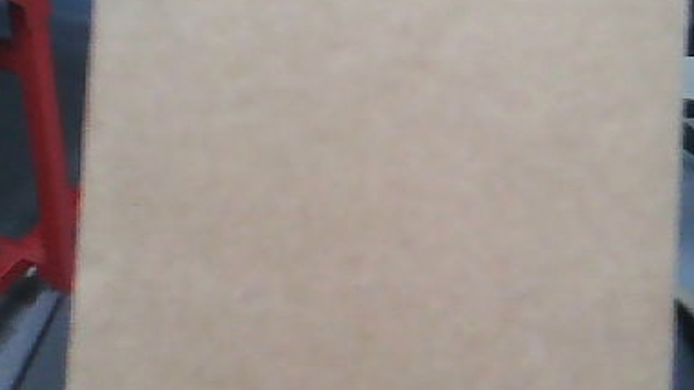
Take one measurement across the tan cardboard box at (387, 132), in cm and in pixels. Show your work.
Physical size ≈ 5.0 cm
Edge pixels: (88, 120), (677, 145)
Apparent size = sqrt((677 - 88)^2 + (145 - 120)^2) = 590 px
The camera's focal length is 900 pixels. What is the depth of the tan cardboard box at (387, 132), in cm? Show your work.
Distance = focal length * physical size / apparent size = 900 * 5.0 / 590 = 7.6 cm
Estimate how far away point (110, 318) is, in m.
0.076
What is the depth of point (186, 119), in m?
0.077
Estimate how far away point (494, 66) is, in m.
0.076
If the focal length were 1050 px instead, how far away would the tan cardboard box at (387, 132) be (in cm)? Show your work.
Distance = focal length * physical size / apparent size = 1050 * 5.0 / 590 = 8.9 cm
